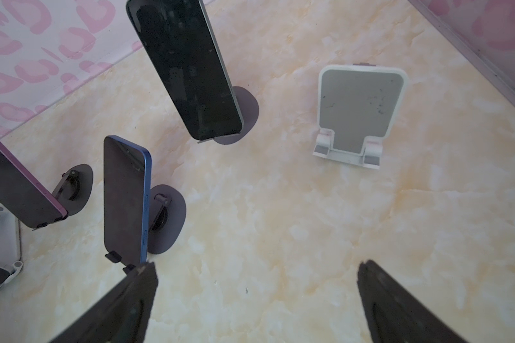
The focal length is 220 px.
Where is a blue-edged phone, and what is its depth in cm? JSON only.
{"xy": [126, 156], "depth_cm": 23.2}
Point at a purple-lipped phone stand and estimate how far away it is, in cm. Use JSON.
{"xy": [247, 102], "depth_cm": 31.3}
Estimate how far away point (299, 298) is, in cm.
21.9
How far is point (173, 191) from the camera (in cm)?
30.7
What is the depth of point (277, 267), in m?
0.234
